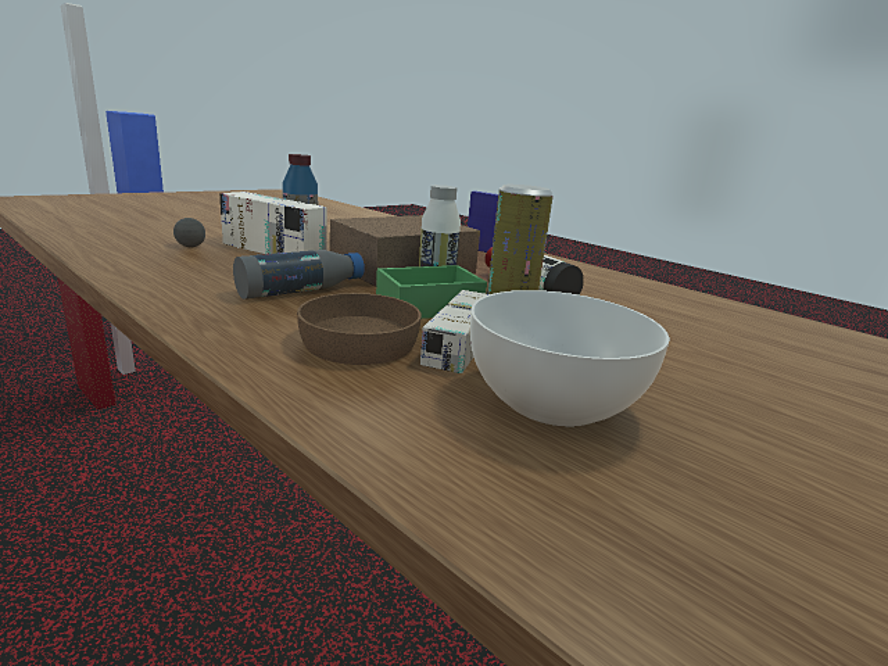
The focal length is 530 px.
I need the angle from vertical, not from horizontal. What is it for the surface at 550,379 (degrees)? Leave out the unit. 8
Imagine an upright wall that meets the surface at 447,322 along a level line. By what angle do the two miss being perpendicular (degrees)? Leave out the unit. 0
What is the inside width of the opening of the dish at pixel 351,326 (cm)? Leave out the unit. 10
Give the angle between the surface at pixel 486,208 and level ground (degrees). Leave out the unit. 90
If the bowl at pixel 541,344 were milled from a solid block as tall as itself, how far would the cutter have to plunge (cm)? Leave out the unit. 6
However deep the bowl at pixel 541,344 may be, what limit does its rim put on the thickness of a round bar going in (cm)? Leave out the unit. 13
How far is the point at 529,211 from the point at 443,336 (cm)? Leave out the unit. 17
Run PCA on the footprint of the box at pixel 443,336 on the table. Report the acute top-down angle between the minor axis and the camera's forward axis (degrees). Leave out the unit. 73
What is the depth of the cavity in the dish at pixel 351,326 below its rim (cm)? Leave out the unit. 2
